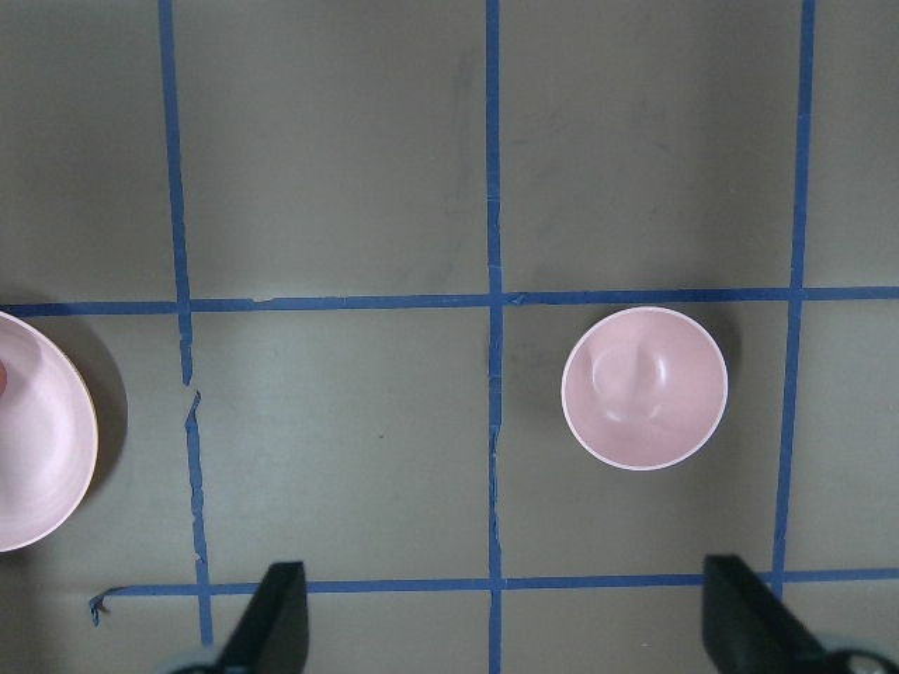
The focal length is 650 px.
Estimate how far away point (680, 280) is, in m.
0.514
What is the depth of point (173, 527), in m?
0.537
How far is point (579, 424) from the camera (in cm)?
49.6
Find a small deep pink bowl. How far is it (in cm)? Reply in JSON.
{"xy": [642, 388], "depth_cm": 52.1}
